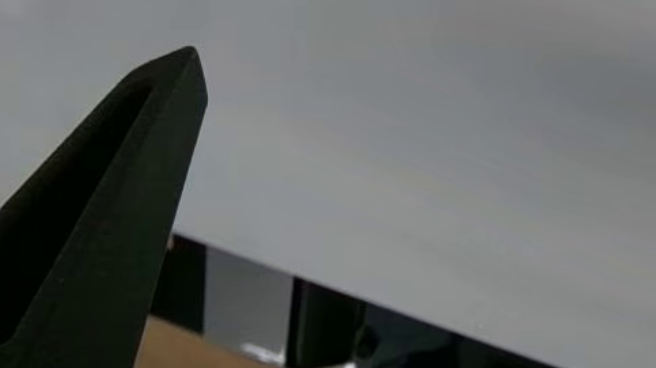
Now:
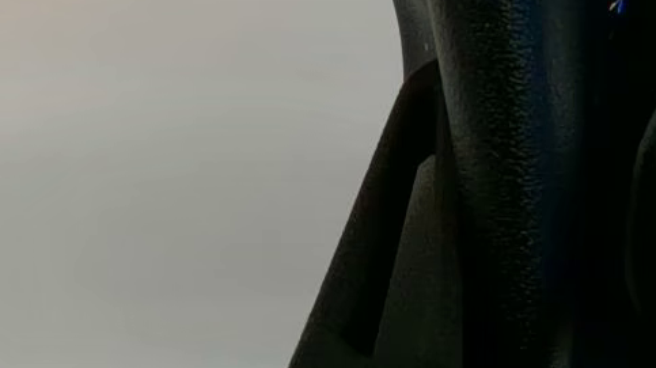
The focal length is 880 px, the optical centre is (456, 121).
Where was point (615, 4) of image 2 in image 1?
moved
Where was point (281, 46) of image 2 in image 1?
out of view
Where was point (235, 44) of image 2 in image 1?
out of view
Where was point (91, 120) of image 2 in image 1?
out of view
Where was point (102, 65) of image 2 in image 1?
out of view
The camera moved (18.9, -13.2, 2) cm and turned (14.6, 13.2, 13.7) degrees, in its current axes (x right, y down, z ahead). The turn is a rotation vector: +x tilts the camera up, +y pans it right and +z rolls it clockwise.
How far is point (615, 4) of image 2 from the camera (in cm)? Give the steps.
In image 1: it moved, so can't triangulate
Estimated depth ≈ 9.8 cm
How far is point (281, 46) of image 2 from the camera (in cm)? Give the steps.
In image 1: out of view, so can't triangulate
Estimated depth ≈ 24.9 cm
